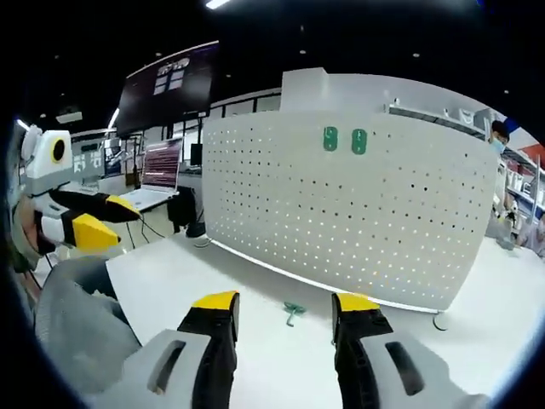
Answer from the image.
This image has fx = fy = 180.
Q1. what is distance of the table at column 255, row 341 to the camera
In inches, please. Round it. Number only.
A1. 9

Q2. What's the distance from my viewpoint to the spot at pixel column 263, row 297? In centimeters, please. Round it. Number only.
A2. 34

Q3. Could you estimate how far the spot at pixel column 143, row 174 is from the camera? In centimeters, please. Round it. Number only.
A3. 73

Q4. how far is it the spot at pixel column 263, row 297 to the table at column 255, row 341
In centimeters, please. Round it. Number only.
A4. 11

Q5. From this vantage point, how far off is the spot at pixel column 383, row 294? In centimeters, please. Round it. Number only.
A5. 31

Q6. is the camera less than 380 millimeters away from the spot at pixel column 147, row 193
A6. nope

